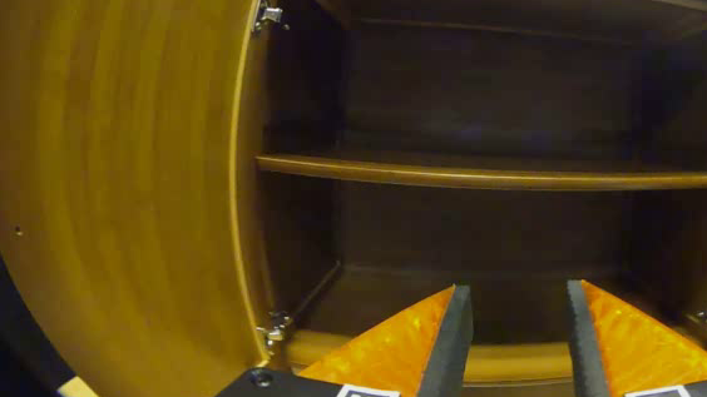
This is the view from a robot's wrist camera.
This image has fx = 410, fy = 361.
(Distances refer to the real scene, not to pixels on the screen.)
What distance separates the point at (253,302) from the point at (265,8)? No need to be exact. Reply in plain English.
=> Best guess: 33 cm.
What depth would a depth sensor at the camera report for the point at (370,9)? No need to be exact. Reply in plain English.
=> It's roughly 56 cm from the lens.
Which of the two, the point at (253,302) or the point at (265,8), is further from the camera? Reply in plain English.
=> Probably the point at (253,302).
Does the point at (443,257) or the point at (371,18) sit farther from the camera? Reply in plain English.
=> The point at (443,257), by depth.
Let me know the depth of the point at (295,59). No need to be exact. Reply in plain English.
=> About 48 cm.
Say the depth of the point at (692,167). No need to be exact. Reply in plain English.
=> Estimated at 40 cm.
Estimate how far the point at (692,167) lies from the point at (295,59) in the physical scene. No need to be exact. Reply in plain English.
=> Just about 57 cm.
